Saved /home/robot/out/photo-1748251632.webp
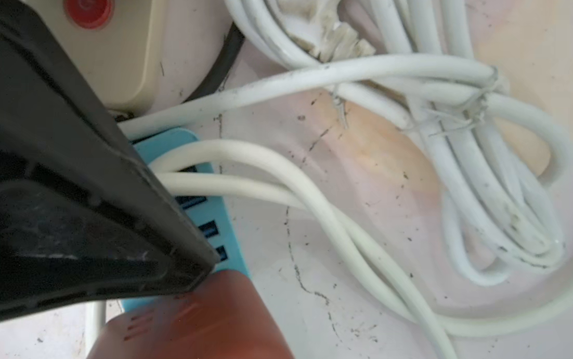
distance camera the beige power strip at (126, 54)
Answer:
Around 4.6 inches.
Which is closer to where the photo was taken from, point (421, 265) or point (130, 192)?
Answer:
Point (130, 192).
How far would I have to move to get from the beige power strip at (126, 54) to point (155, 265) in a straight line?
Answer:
Around 2.9 inches.
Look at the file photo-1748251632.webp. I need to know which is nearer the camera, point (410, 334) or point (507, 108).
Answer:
Point (507, 108).
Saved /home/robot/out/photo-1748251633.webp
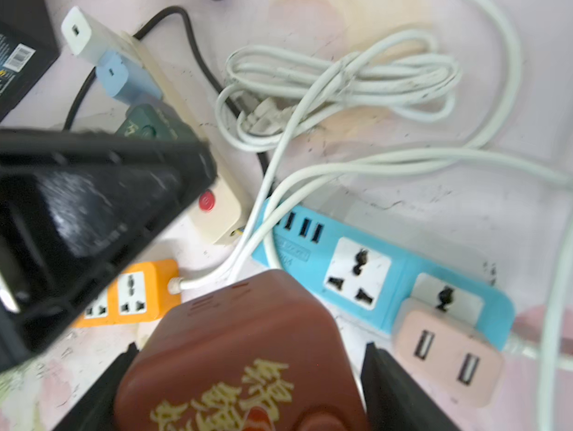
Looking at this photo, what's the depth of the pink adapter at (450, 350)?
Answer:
Around 6.1 inches.
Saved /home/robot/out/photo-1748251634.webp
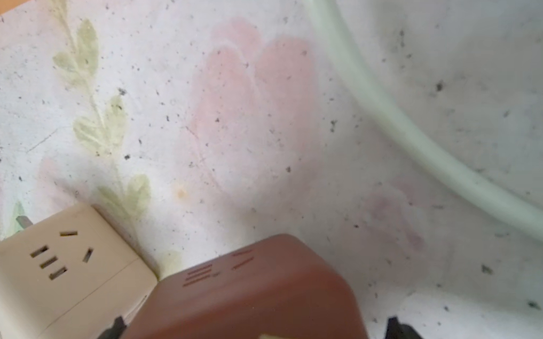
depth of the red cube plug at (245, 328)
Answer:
Around 2.7 inches.
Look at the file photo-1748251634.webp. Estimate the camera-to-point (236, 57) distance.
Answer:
Around 4.8 inches.
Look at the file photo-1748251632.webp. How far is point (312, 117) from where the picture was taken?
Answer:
Around 6.5 inches.
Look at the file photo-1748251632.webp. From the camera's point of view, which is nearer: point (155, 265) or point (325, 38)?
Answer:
Point (155, 265).
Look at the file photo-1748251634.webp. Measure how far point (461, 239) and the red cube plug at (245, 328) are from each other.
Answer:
Around 2.9 inches.
